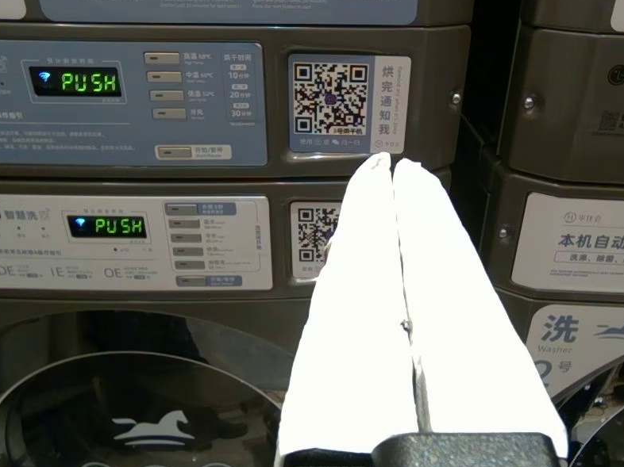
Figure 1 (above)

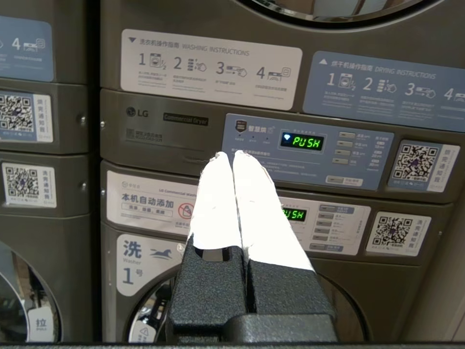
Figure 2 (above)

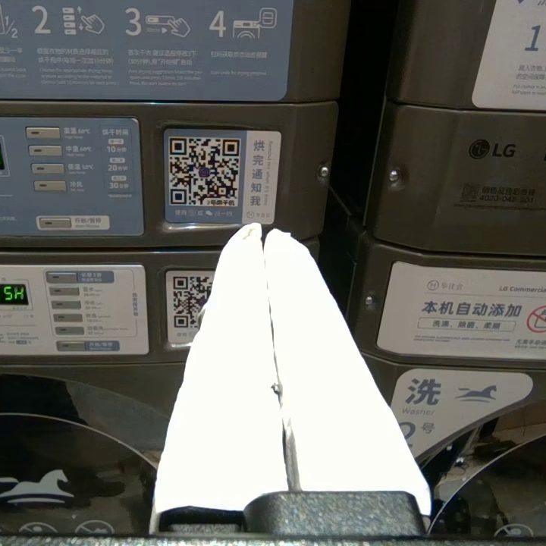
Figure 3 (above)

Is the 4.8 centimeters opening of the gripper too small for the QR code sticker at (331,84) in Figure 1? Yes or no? Yes
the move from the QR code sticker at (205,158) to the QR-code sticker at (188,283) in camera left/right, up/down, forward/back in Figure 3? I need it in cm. left: 1.8, then down: 10.8, then forward: 5.8
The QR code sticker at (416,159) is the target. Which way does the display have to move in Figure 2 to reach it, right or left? right
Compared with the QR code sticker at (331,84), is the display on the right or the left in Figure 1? left
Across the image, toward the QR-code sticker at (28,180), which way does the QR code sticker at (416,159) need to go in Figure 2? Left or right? left
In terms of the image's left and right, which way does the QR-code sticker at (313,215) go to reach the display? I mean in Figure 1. left
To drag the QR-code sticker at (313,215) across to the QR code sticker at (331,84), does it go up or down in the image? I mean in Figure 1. up
